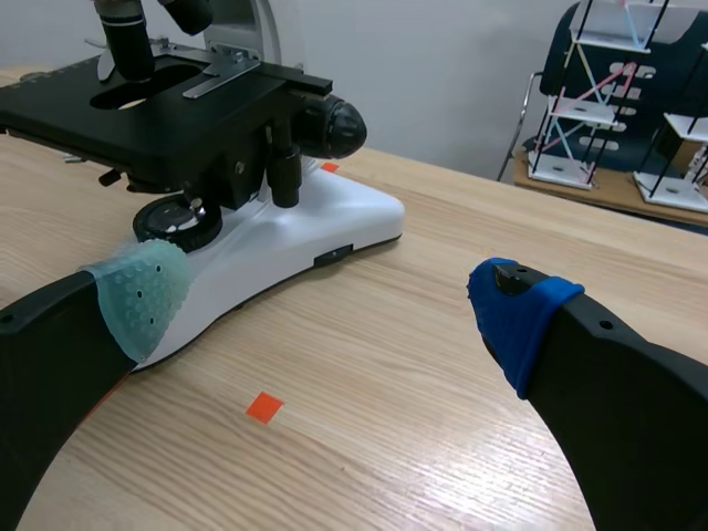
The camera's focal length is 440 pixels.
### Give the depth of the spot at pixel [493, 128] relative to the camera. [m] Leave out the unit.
1.428

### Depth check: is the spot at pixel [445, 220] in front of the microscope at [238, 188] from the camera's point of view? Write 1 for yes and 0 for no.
0

